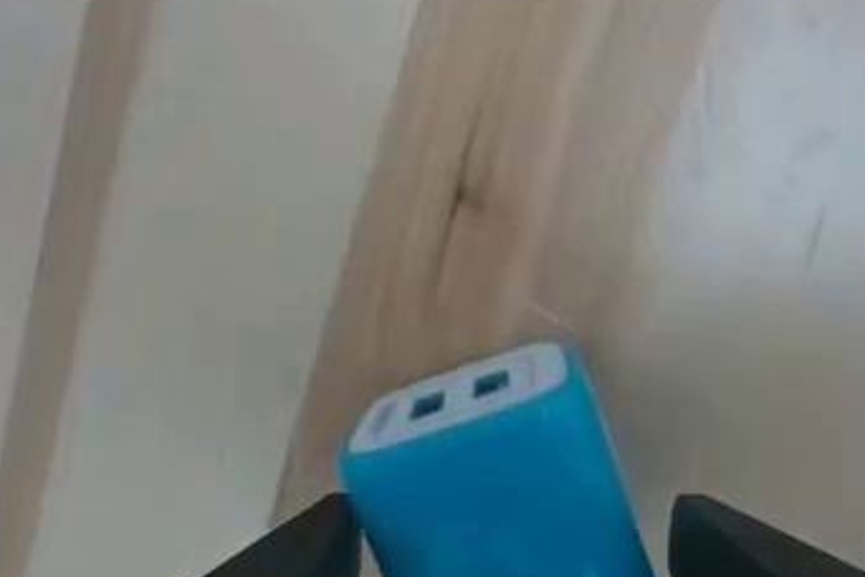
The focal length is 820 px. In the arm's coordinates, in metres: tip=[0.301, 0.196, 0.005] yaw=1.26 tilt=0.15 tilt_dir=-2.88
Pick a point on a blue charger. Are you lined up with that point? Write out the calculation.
Blue charger: at (479, 466)
Going straight down, the gripper lands at: (519, 522)
Gap right in the image ≈ -0.005 m
Gap up in the image ≈ 0.012 m
Image right, in the arm's axes = (cos(yaw), sin(yaw)) = (cos(1.26), sin(1.26)) = (0.306, 0.952)
Image up, in the arm's axes = (-sin(yaw), cos(yaw)) = (-0.952, 0.306)
Move = gap right * image right + gap up * image up = -0.005 * (0.306, 0.952) + 0.012 * (-0.952, 0.306) = (-0.013, -0.001) m
Target = tip + move = (0.301, 0.196) + (-0.013, -0.001) = (0.288, 0.195) m
Length of the move = sqrt((-0.013)^2 + (-0.001)^2) = 0.013 m
Lined up (within 0.02 m)? 0.013 < 0.02, so yes
